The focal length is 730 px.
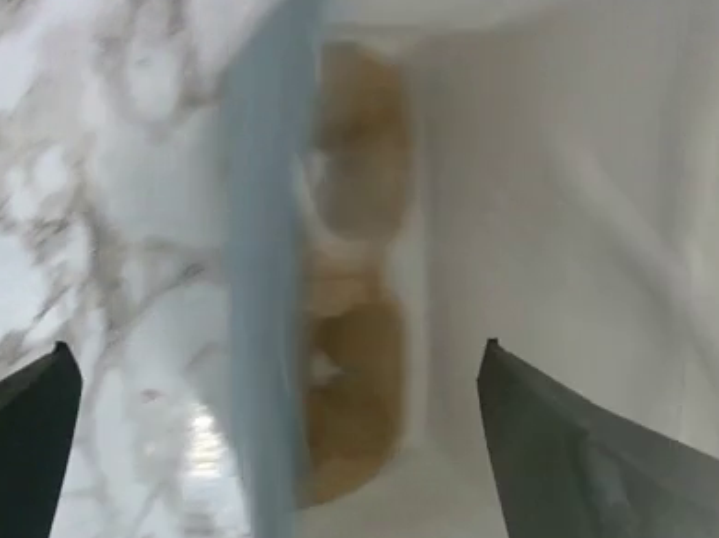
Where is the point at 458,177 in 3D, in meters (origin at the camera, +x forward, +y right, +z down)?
(0.416, 0.055, -0.052)

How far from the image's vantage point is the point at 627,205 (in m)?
0.430

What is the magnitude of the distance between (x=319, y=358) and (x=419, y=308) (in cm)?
6.6

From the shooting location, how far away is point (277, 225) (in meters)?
0.384

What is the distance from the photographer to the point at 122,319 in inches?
14.57

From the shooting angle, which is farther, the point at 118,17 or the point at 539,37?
the point at 539,37

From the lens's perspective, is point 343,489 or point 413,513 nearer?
point 343,489

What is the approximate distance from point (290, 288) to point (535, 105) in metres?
0.176

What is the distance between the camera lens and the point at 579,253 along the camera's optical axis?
430mm

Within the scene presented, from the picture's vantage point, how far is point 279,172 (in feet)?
1.256

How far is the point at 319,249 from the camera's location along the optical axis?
1.279 ft

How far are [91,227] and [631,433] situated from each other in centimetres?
31.4

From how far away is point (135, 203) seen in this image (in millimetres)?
365

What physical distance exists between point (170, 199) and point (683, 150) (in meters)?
0.293

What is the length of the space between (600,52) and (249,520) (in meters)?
0.335

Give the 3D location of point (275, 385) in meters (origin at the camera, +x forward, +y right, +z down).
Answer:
(0.385, -0.045, 0.063)

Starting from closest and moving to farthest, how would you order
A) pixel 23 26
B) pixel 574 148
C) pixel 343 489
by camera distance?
pixel 23 26 < pixel 343 489 < pixel 574 148

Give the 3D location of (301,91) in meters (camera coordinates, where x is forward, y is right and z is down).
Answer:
(0.382, -0.031, -0.094)

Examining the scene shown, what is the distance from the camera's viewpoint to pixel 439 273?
1.380 feet

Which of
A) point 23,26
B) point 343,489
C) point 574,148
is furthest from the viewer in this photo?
point 574,148

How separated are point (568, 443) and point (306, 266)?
0.291 meters

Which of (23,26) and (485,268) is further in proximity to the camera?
(485,268)

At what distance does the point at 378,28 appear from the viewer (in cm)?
39.2
